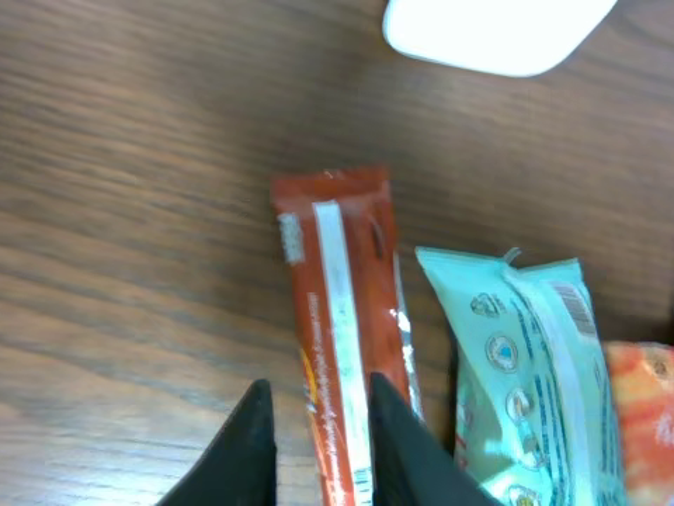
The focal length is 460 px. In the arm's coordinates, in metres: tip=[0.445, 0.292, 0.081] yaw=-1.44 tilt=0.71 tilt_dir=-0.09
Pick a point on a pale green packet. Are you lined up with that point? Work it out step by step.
Pale green packet: at (537, 437)
Spot straight below the gripper: (269, 398)
Offset right in the picture ≈ 0.086 m
Offset up in the picture ≈ -0.011 m
Picture right, in the arm's axes = (cos(yaw), sin(yaw)) = (cos(-1.44), sin(-1.44)) = (0.130, -0.991)
Picture up, in the arm's axes = (-sin(yaw), cos(yaw)) = (0.991, 0.130)
Move = offset right × picture right + offset up × picture up = 0.086 × (0.130, -0.991) + (-0.011) × (0.991, 0.130) = (0.000, -0.087) m
Target = tip + move = (0.445, 0.292) + (0.000, -0.087) = (0.445, 0.205) m
Distance to move = √(0.000² + (-0.087)²) = 0.087 m
Lined up (within 0.02 m)? 0.087 ≥ 0.02, so no
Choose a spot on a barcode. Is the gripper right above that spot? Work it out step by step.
Barcode: at (577, 309)
Spot straight below the gripper: (269, 398)
Offset right in the picture ≈ 0.120 m
Offset up in the picture ≈ 0.035 m
Picture right, in the arm's axes = (cos(yaw), sin(yaw)) = (cos(-1.44), sin(-1.44)) = (0.130, -0.991)
Picture up, in the arm's axes = (-sin(yaw), cos(yaw)) = (0.991, 0.130)
Move = offset right × picture right + offset up × picture up = 0.120 × (0.130, -0.991) + 0.035 × (0.991, 0.130) = (0.050, -0.114) m
Target = tip + move = (0.445, 0.292) + (0.050, -0.114) = (0.495, 0.178) m
Distance to move = √(0.050² + (-0.114)²) = 0.124 m
Lined up (within 0.02 m)? 0.124 ≥ 0.02, so no
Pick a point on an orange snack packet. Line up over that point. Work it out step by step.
Orange snack packet: at (671, 387)
Spot straight below the gripper: (269, 398)
Offset right in the picture ≈ 0.156 m
Offset up in the picture ≈ 0.005 m
Picture right, in the arm's axes = (cos(yaw), sin(yaw)) = (cos(-1.44), sin(-1.44)) = (0.130, -0.991)
Picture up, in the arm's axes = (-sin(yaw), cos(yaw)) = (0.991, 0.130)
Move = offset right × picture right + offset up × picture up = 0.156 × (0.130, -0.991) + 0.005 × (0.991, 0.130) = (0.025, -0.154) m
Target = tip + move = (0.445, 0.292) + (0.025, -0.154) = (0.470, 0.138) m
Distance to move = √(0.025² + (-0.154)²) = 0.156 m
Already lined up (within 0.02 m)? 0.156 ≥ 0.02, so no
